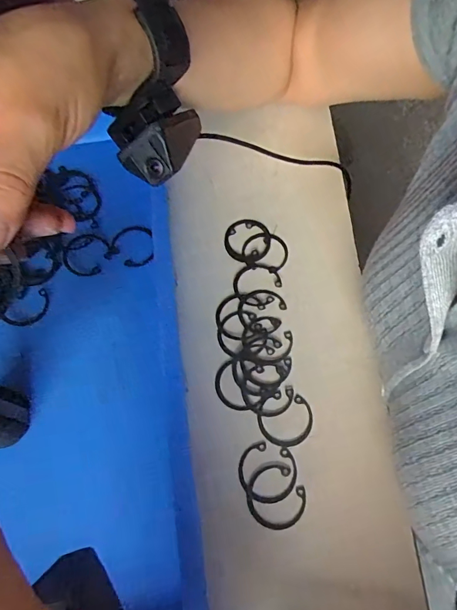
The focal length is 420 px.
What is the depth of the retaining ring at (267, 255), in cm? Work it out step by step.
Endpoints: (242, 253), (288, 253)
Physical size ≈ 3.7 cm
Apparent size = 288 − 242 = 46 px
Distance = focal length × physical size / apparent size = 420 × 3.7 / 46 = 33.8 cm
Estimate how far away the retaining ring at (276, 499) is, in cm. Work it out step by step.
Endpoints: (265, 464), (286, 529)
Physical size ≈ 4.2 cm
Apparent size = √((286 − 265)² + (529 − 464)²) = 68 px
Distance = focal length × physical size / apparent size = 420 × 4.2 / 68 = 25.9 cm
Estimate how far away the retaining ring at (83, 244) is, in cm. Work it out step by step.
Endpoints: (62, 253), (118, 253)
Physical size ≈ 4.4 cm
Apparent size = 118 − 62 = 56 px
Distance = focal length × physical size / apparent size = 420 × 4.4 / 56 = 33.0 cm
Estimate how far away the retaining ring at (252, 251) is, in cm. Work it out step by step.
Endpoints: (223, 242), (270, 242)
Physical size ≈ 3.7 cm
Apparent size = 270 − 223 = 47 px
Distance = focal length × physical size / apparent size = 420 × 3.7 / 47 = 33.1 cm
